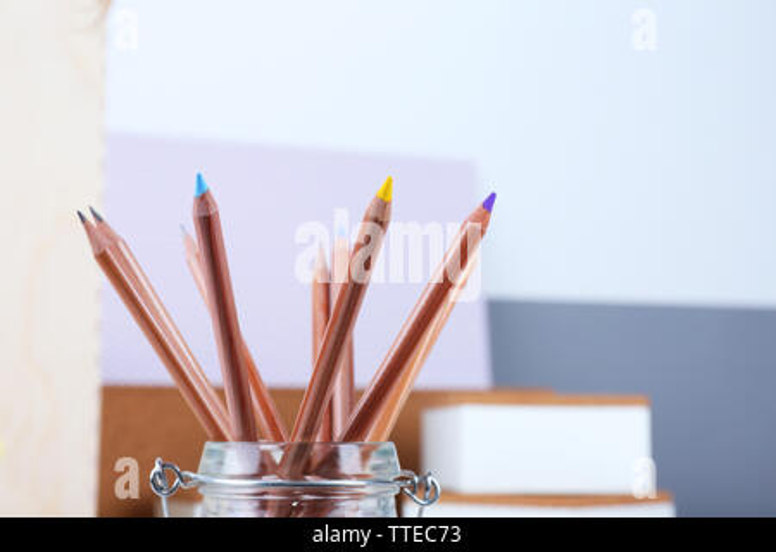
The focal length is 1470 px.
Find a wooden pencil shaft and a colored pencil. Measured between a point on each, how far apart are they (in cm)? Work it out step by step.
Wooden pencil shaft: pixel (225, 316), depth: about 46.5 cm
Colored pencil: pixel (340, 325), depth: about 46.5 cm
Difference across the image: about 3.7 cm
Depth difference = 46.5 - 46.5 = 0.0 cm
Distance = sqrt(difference across the image^2 + depth difference^2) = sqrt(3.7^2 + 0.0^2) = 3.7 cm
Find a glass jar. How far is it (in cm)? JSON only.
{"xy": [300, 483], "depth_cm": 46.3}
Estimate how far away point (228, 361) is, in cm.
47.0
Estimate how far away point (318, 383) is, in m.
0.471
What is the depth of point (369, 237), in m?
0.455
